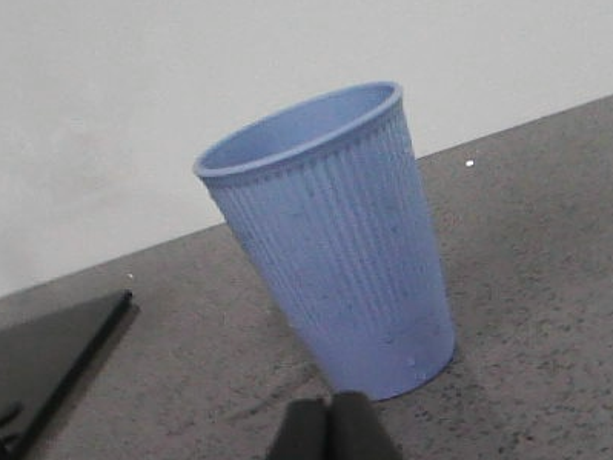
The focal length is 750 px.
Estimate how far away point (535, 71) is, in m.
0.531
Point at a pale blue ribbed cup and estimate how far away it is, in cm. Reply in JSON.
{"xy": [317, 190], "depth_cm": 24.6}
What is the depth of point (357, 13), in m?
0.528
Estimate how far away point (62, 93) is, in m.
0.570
